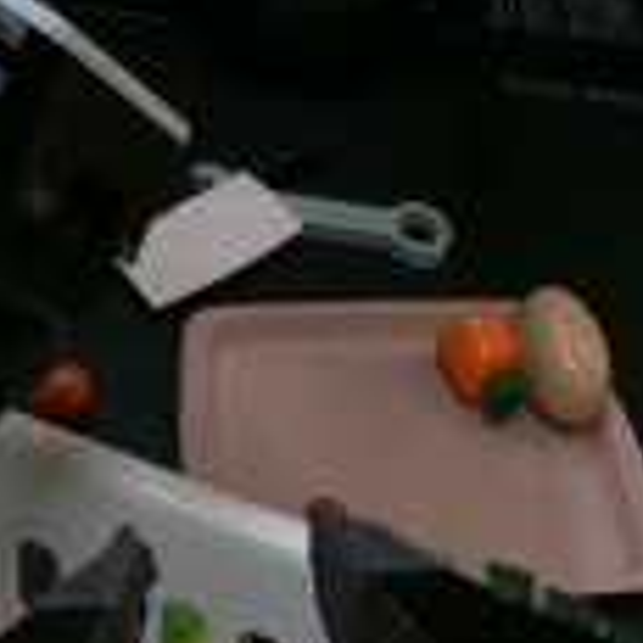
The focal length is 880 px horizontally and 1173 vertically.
For the log: distance between the spot at <254, 332> and the spot at <36, 293>? Report lengths in cm. Answer in a sentence. -> The distance of the spot at <254, 332> from the spot at <36, 293> is about 27.2cm.
Give me the depth of the spot at <282, 69>. Report lengths in cm. Answer in a sentence. -> The range from the camera to the spot at <282, 69> is 59.8cm.
Is the spot at <327, 41> nearer the camera than the spot at <254, 332> is? -> no
How do the spot at <36, 293> and the spot at <265, 332> compare, which is closer to the camera? Answer in a sentence. -> In the comparison between the spot at <36, 293> and the spot at <265, 332>, the closer to the camera is the spot at <36, 293>.
